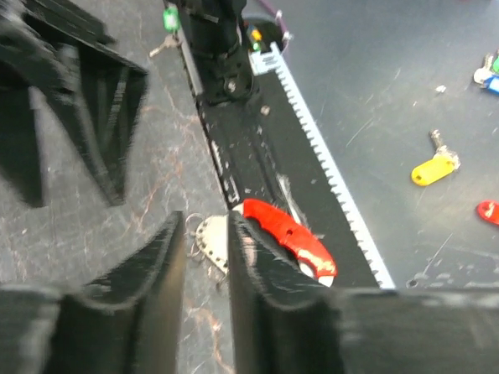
Prompt: Is the silver key at (170, 43) still farther away than 70 cm along the line the tool tip is pointing? Write 1 for yes and 0 for no.
Response: 0

Prompt: Compute the lateral displacement of the silver key at (170, 43) from the center of the fingertips.
Response: left 5 cm

